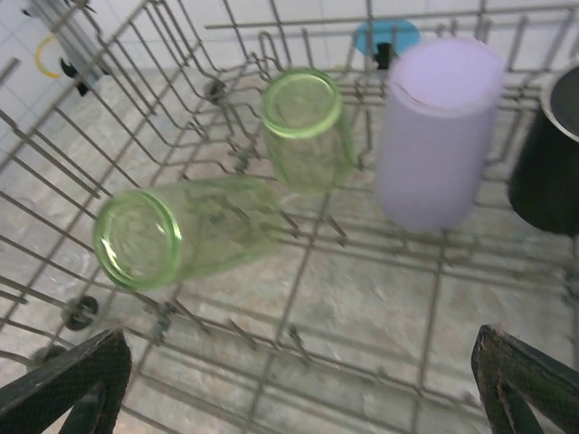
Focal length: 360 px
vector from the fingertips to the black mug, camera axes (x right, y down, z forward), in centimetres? 16.3, -5.6, 13.5
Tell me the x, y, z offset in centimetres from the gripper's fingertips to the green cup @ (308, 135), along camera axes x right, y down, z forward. 1.0, -9.6, 17.0
